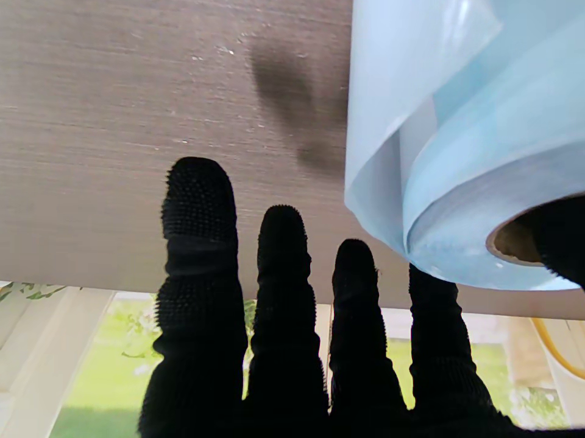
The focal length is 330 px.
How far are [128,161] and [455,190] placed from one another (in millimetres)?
158

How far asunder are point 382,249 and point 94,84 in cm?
18.7

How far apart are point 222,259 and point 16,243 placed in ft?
0.92

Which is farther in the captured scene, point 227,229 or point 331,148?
point 331,148

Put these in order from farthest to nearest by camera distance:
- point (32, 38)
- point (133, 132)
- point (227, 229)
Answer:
point (133, 132)
point (32, 38)
point (227, 229)

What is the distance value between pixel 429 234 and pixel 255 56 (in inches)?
3.13

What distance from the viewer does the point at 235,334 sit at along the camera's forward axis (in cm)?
8.9

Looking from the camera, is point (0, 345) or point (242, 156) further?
point (0, 345)

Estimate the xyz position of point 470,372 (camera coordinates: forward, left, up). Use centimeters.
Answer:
(9.7, -5.5, -4.8)

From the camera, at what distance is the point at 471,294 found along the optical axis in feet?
1.03

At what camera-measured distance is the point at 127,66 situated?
0.12 meters

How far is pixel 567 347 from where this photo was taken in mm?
348

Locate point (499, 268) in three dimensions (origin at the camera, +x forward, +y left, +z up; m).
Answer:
(0.089, -0.060, -0.014)

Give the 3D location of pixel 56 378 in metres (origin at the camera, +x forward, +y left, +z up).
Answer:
(0.372, 0.236, -0.161)

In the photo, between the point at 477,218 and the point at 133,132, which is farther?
the point at 133,132

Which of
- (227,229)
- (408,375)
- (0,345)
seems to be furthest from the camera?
(0,345)

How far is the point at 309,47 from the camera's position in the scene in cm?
10.4

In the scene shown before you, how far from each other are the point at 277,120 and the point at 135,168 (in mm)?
84

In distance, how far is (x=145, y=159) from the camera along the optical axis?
169 mm

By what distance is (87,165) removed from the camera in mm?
180

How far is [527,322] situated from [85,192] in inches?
17.84

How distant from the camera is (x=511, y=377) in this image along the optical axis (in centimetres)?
33.3

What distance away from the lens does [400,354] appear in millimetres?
356
